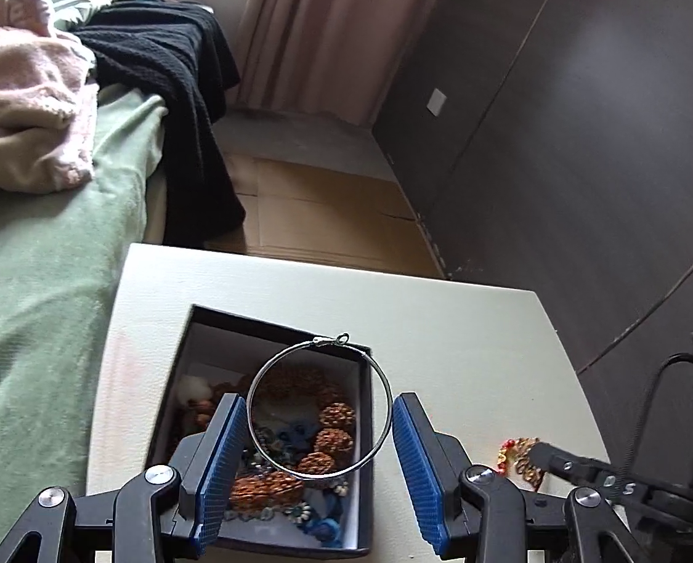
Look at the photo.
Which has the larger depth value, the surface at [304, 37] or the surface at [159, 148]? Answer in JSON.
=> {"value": "surface at [304, 37]"}
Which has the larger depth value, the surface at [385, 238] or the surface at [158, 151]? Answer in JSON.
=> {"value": "surface at [385, 238]"}
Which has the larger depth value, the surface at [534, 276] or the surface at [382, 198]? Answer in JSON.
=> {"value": "surface at [382, 198]"}
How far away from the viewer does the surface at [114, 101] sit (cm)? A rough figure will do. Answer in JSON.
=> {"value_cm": 42}
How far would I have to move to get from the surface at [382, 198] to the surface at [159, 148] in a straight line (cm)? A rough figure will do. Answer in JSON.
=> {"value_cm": 96}
